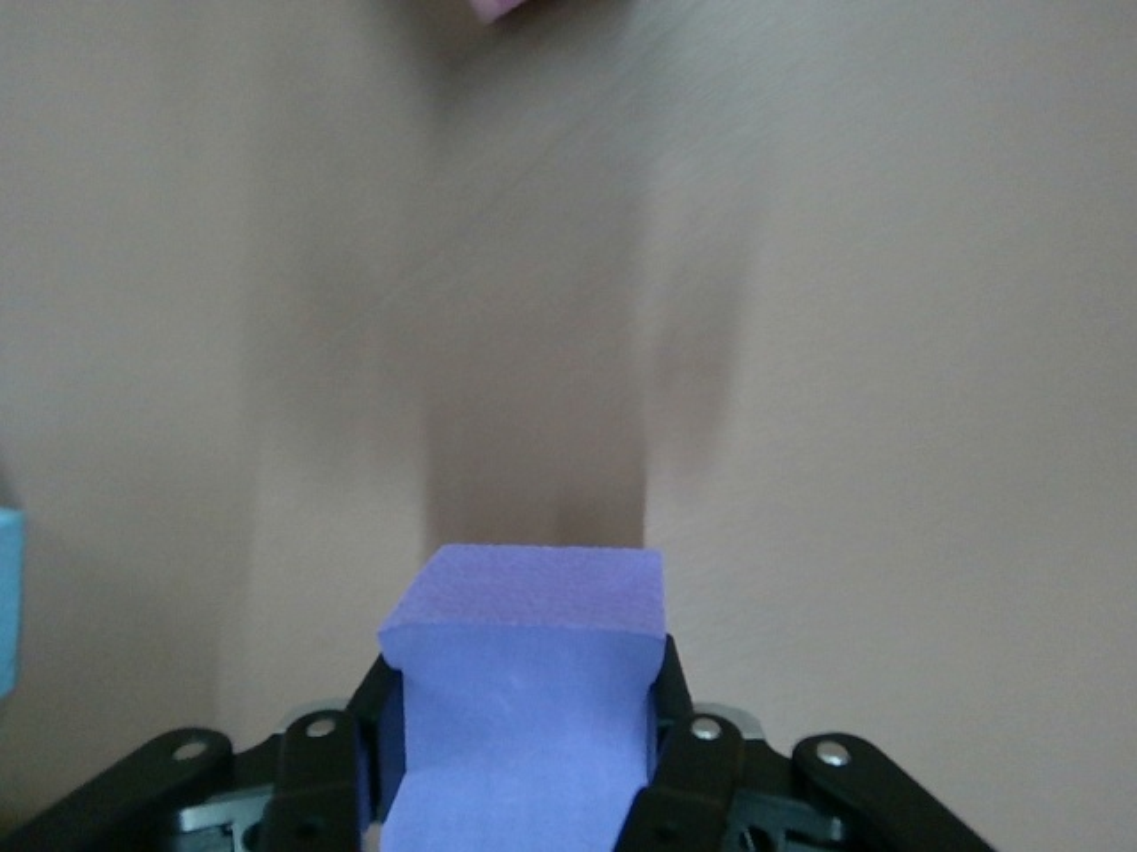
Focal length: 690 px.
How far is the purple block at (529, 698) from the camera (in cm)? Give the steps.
True span ≈ 4.8 cm
Edge pixels: (404, 698), (649, 698)
Apparent span = 649 - 404 = 245 px
Depth = focal length * true span / apparent span = 690 * 4.8 / 245 = 13.5 cm
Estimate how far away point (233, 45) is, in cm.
19.3
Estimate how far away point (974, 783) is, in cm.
22.3
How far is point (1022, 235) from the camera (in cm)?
19.9
